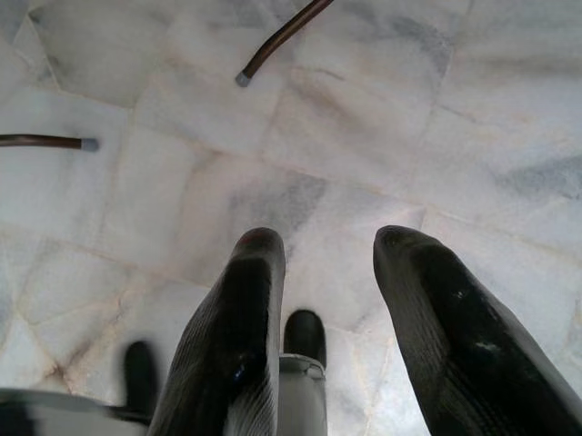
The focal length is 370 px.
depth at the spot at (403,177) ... 26.5in
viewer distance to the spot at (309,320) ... 25.1in
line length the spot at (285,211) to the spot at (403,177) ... 8.9in
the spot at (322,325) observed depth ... 25.3in
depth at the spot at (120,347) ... 26.3in
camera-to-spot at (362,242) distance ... 26.0in
